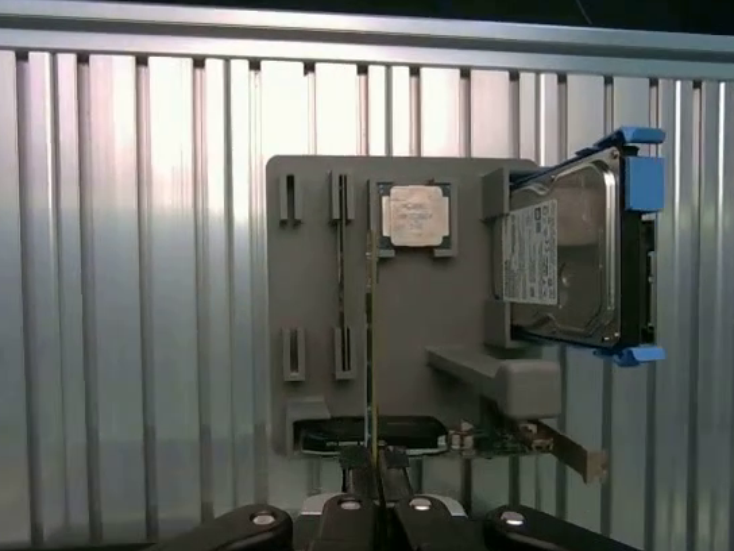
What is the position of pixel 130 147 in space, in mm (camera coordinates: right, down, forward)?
(-169, -91, 375)

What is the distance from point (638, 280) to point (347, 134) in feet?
0.747

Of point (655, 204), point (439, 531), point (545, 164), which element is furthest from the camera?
point (545, 164)

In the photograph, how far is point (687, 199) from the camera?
0.448 meters

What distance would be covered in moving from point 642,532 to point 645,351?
0.269m

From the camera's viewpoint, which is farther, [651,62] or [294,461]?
[651,62]

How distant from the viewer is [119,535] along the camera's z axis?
36.4 centimetres

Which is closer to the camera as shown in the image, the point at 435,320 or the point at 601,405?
the point at 435,320

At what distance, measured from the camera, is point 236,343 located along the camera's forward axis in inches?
15.07

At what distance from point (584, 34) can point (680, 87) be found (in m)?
0.093

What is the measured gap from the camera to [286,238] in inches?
15.09

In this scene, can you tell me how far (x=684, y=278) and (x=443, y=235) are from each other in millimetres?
216

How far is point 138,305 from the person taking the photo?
0.372 m

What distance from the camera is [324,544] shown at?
0.288ft

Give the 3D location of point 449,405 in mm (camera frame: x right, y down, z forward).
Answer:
(63, 99, 401)

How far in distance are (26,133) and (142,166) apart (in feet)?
0.268

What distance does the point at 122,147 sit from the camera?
1.226ft

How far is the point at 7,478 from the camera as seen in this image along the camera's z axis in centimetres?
35.3

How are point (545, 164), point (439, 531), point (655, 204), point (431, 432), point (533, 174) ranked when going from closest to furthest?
point (439, 531), point (655, 204), point (431, 432), point (533, 174), point (545, 164)

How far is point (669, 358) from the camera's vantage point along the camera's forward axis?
1.452ft

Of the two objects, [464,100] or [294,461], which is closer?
[294,461]

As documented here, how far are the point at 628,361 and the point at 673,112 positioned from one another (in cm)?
28.4

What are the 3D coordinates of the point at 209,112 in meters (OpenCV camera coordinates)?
(-0.114, -0.118, 0.386)
